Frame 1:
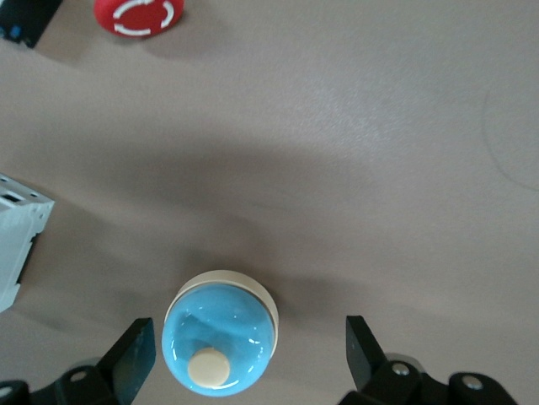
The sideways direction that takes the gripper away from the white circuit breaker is right.
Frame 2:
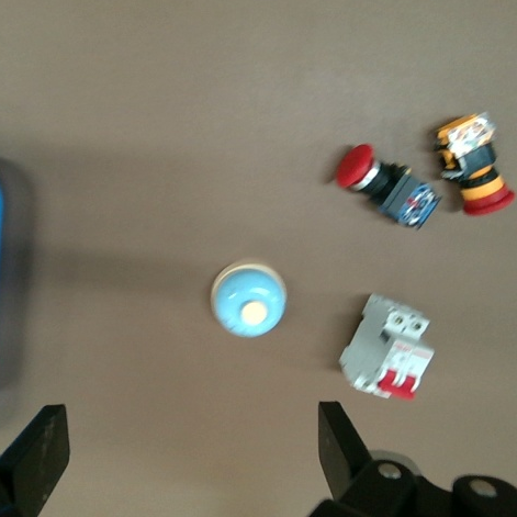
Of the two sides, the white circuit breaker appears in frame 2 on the right.
